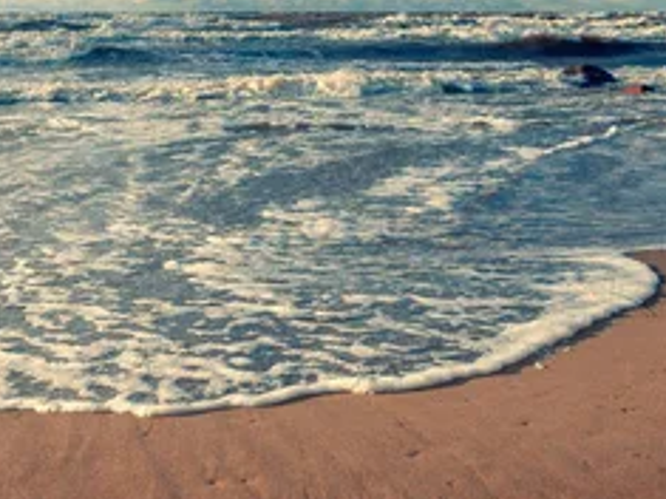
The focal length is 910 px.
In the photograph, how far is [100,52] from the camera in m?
35.4

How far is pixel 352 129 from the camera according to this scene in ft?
51.7

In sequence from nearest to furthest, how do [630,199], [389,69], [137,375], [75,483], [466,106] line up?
1. [75,483]
2. [137,375]
3. [630,199]
4. [466,106]
5. [389,69]

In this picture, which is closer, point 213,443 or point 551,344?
point 213,443

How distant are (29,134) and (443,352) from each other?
11.2 meters

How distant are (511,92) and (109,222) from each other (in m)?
17.2

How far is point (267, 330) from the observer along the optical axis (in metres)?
5.67

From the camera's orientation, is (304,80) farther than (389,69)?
No

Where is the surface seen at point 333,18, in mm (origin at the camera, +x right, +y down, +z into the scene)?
(7, -19981, 77120)

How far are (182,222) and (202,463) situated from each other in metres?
4.74

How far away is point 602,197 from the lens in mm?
9875

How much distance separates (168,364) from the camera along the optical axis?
5.11 metres

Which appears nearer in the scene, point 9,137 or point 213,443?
point 213,443

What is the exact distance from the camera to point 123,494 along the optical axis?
12.4 ft

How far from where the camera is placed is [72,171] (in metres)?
11.2

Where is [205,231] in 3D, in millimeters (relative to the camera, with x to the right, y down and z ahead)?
(-1148, -177, 8206)

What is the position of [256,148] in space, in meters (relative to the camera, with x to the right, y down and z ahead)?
(-1.13, -1.49, 13.31)

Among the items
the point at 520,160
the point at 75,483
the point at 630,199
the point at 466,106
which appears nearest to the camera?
the point at 75,483

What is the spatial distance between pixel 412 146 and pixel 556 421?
380 inches

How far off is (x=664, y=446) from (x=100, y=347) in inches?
122

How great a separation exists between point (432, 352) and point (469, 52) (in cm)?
3470

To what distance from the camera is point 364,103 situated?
20.5 meters

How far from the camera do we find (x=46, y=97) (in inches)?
822
